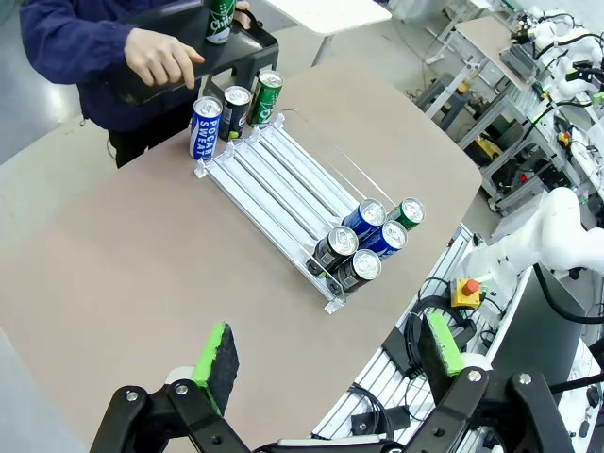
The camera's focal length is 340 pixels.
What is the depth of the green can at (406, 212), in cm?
62.6
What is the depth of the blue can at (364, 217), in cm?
57.4
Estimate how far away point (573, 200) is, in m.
0.663
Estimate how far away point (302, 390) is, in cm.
54.4
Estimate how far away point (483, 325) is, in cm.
89.8
